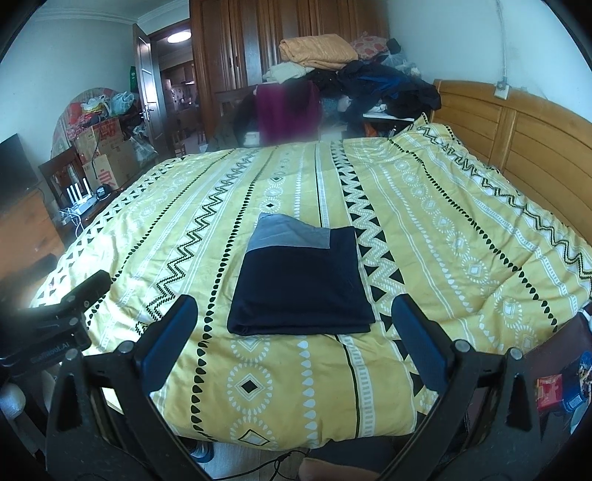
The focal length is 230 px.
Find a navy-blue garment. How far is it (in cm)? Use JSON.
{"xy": [288, 289], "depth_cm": 45.0}
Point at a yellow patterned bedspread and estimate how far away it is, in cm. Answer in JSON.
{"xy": [457, 266], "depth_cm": 48.6}
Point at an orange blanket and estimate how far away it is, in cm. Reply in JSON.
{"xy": [328, 52], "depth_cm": 140.1}
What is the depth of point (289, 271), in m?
0.484
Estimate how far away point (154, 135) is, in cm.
230.7
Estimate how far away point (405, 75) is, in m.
1.304
